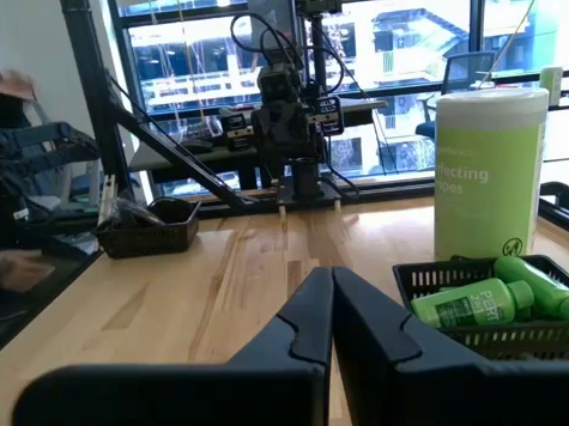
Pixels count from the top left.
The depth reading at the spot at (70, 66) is 130.1 inches.
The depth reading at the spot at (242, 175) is 47.2 inches.
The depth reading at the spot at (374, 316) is 2.9 inches.
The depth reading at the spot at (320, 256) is 22.1 inches.
